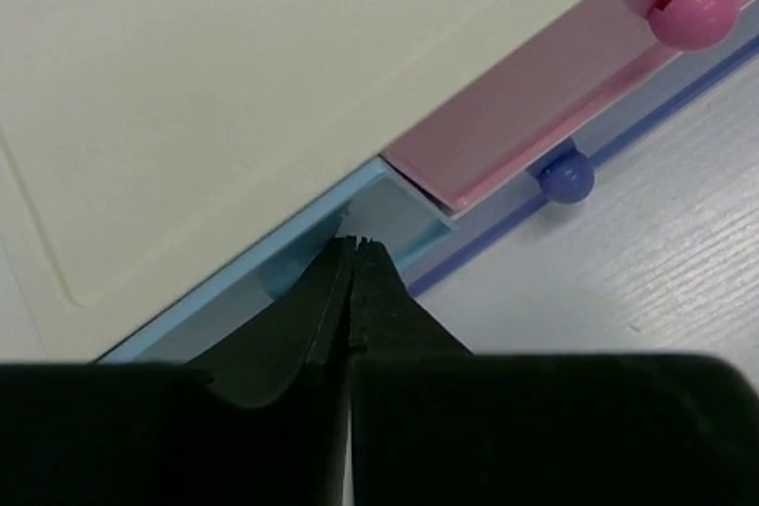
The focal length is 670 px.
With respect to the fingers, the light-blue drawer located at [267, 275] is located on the left.
